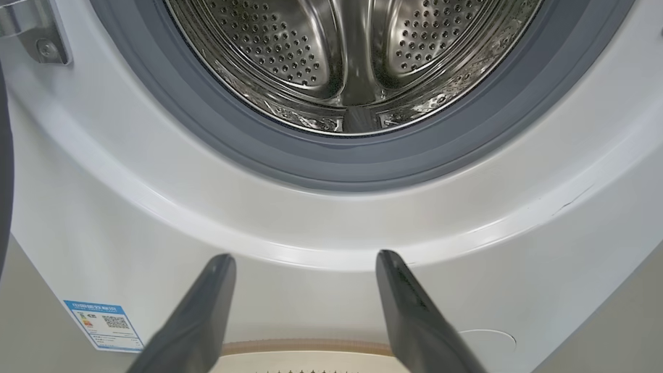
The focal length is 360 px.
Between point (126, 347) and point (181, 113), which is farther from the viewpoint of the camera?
point (126, 347)

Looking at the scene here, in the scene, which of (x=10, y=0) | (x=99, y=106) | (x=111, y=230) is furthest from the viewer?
(x=111, y=230)

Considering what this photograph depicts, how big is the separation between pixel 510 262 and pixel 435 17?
0.34 m

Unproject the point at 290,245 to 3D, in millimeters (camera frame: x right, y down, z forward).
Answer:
(-37, 54, 321)

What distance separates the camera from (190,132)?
255 millimetres

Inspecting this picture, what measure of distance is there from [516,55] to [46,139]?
0.33 metres

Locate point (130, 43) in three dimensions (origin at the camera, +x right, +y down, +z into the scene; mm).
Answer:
(-121, -87, 211)

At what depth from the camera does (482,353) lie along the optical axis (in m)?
0.42

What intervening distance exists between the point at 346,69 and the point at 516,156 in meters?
0.32

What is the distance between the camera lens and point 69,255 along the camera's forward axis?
31.2cm

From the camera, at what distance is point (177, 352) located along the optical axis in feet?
0.22

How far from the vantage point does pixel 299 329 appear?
38.5 centimetres

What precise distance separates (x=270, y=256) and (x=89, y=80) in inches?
7.52

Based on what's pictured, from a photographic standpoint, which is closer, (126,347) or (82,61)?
(82,61)

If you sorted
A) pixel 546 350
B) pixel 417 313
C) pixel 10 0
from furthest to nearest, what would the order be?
pixel 546 350 → pixel 10 0 → pixel 417 313

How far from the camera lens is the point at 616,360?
19.73 inches

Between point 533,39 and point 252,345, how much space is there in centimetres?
34.6

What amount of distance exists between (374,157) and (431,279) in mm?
133

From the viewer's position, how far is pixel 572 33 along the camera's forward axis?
8.46 inches

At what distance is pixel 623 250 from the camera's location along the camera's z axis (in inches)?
12.03

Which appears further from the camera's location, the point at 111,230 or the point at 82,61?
the point at 111,230

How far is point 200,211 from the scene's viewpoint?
298 millimetres

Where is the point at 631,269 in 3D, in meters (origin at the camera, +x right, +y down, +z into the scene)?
(0.270, 0.074, 0.321)
